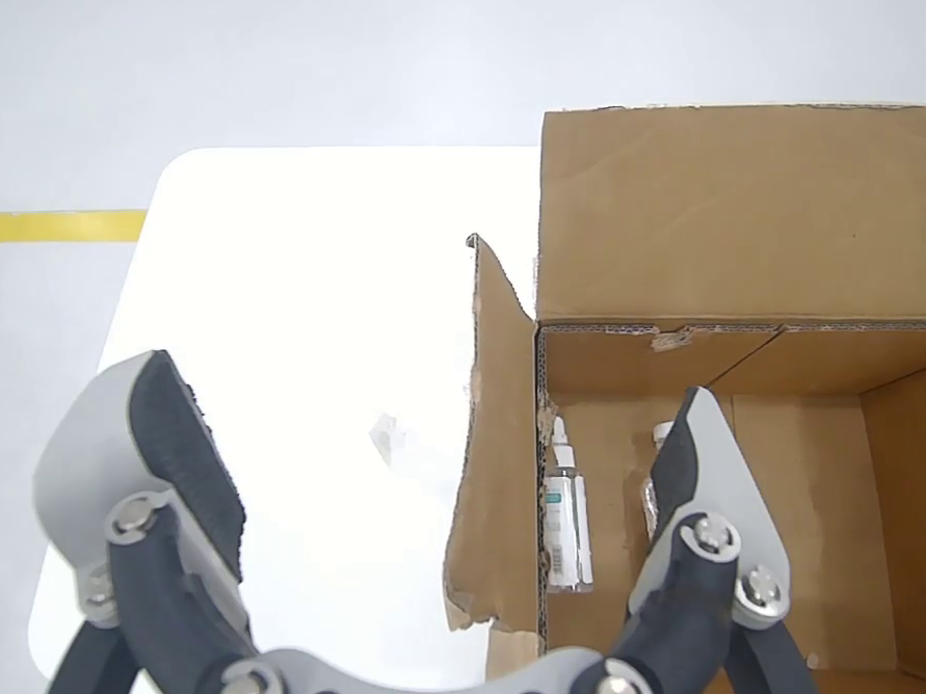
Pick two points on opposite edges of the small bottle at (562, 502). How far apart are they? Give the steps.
Actual size: about 14.2 cm
Edge pixels: (555, 419), (571, 592)
Apparent size = sqrt((571 - 555)^2 + (592 - 419)^2) = 174 px
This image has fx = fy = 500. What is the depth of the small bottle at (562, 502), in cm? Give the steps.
Depth = focal length * actual size / apparent size = 500 * 14.2 / 174 = 40.8 cm
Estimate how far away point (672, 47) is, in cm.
131.4
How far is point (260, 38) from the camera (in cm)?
149.6
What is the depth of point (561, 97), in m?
1.305
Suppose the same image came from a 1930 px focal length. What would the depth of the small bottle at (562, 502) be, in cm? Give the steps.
Depth = focal length * actual size / apparent size = 1930 * 14.2 / 174 = 157.5 cm
